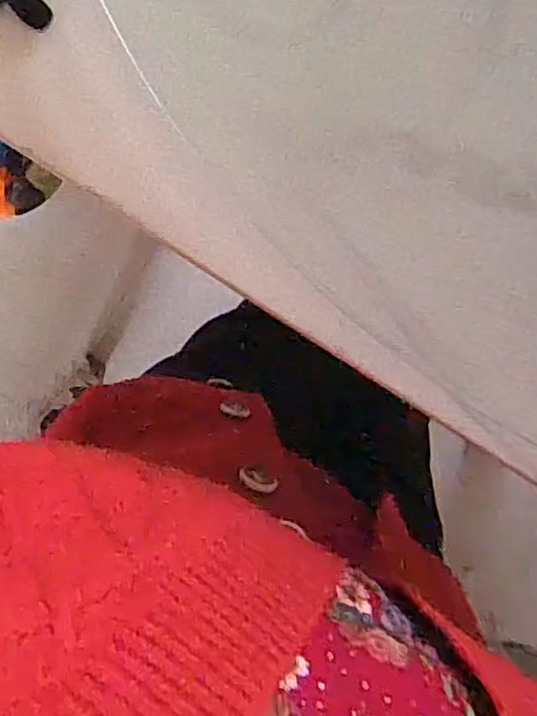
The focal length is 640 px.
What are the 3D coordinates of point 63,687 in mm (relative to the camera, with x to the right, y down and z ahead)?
(-63, 90, 214)

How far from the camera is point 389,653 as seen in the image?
304 millimetres

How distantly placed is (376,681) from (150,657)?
94 millimetres

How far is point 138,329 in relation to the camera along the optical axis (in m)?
1.043

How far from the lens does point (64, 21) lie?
0.859 ft

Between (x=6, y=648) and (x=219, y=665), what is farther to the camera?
(x=219, y=665)

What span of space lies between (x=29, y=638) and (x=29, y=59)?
0.744 ft

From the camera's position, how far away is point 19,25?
0.843 feet

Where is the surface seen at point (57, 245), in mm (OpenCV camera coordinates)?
(-350, -190, 1018)

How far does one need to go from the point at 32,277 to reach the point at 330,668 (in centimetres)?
88.5

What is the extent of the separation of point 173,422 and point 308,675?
0.787 feet

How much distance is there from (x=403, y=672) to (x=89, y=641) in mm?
129

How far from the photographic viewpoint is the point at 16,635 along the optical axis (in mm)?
219

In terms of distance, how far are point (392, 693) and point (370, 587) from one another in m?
0.069

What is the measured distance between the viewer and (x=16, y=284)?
1.021 m

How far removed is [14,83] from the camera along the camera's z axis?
0.867 ft

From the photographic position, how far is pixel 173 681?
0.767 ft

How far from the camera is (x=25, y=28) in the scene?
258 mm

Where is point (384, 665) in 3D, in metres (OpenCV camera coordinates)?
(0.039, 0.106, 0.297)
